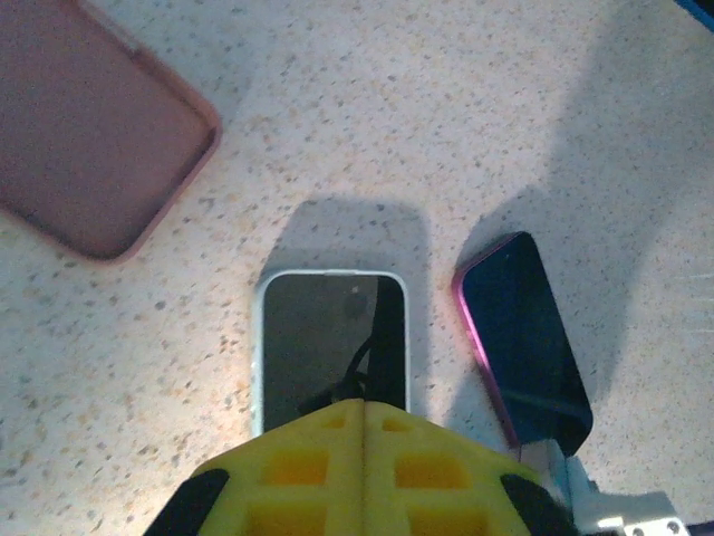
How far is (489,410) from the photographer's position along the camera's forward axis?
0.812ft

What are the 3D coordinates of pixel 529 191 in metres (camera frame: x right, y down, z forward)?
(0.112, -0.049, 0.280)

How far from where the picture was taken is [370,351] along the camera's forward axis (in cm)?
20.0

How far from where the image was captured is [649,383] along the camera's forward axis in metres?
0.345

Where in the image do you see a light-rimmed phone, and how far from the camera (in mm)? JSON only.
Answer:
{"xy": [330, 346], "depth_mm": 189}

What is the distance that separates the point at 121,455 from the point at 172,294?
0.191ft

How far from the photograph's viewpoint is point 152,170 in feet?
0.523

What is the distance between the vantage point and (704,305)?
0.410 m

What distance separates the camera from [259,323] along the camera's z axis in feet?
0.579

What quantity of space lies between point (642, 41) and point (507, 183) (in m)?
0.245

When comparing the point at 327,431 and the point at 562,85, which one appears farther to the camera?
the point at 562,85

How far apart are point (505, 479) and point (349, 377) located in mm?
137

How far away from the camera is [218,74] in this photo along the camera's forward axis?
178 mm

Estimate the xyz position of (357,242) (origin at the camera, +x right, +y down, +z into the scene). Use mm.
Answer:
(0, -12, 208)

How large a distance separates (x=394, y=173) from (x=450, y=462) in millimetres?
173

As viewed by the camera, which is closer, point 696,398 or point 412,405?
point 412,405

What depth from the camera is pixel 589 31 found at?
1.100ft

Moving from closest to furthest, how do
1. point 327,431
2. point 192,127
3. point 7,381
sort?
point 327,431 → point 7,381 → point 192,127
